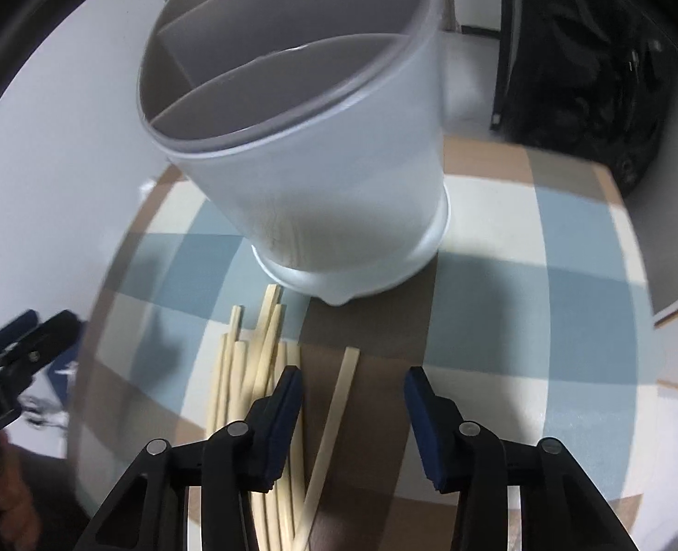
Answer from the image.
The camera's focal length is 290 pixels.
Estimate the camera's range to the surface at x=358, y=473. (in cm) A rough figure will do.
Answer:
Depth: 10 cm.
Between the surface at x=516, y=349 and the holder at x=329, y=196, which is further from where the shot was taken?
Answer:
The surface at x=516, y=349 is the more distant one.
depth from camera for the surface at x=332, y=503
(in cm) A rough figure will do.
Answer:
10 cm from the camera.
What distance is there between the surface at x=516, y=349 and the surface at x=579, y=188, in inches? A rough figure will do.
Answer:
Approximately 5 in.
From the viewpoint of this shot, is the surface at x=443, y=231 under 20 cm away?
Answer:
Yes.
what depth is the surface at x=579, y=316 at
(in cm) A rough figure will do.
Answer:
Depth: 11 cm.
